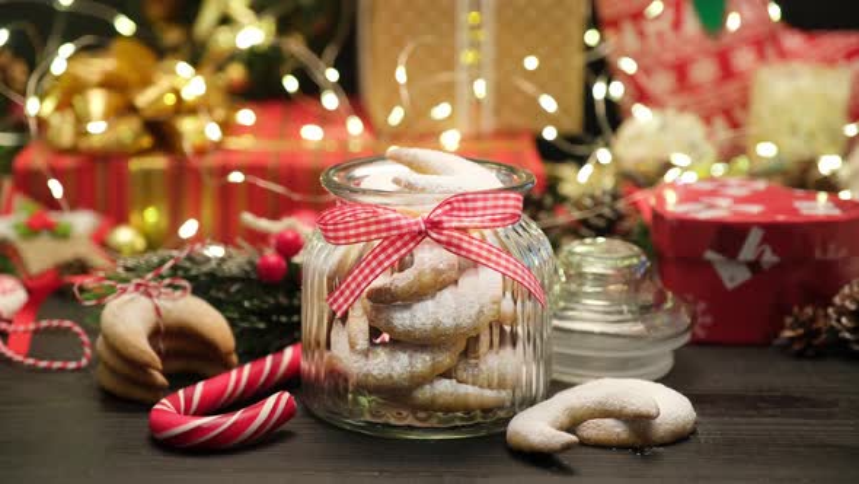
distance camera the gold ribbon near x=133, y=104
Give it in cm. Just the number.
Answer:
116.7
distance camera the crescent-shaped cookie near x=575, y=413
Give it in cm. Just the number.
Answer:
80.6
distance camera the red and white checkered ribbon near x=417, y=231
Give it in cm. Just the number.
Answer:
79.8
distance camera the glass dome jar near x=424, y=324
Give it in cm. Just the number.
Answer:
78.7
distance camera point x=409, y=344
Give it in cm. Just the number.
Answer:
79.6
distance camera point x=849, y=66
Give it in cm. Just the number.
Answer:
119.5
